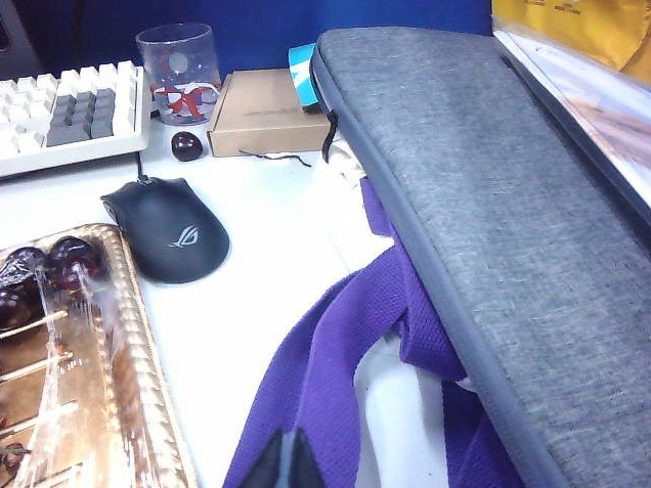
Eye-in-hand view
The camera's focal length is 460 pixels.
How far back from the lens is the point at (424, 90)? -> Looking through the camera, the point at (424, 90) is about 0.300 metres away.
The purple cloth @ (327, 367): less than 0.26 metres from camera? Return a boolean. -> true
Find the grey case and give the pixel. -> (490, 203)
